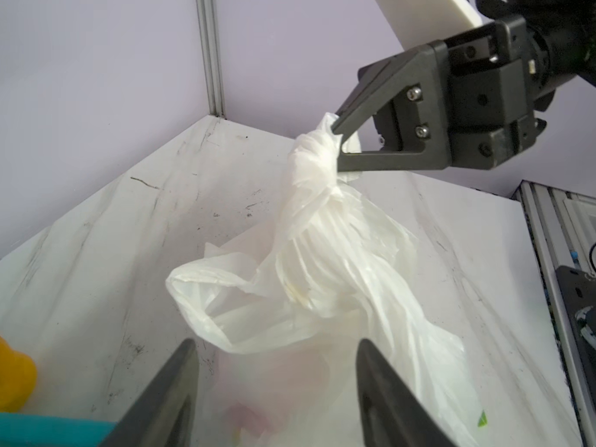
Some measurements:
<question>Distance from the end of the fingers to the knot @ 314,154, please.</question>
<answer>3.4 inches.</answer>
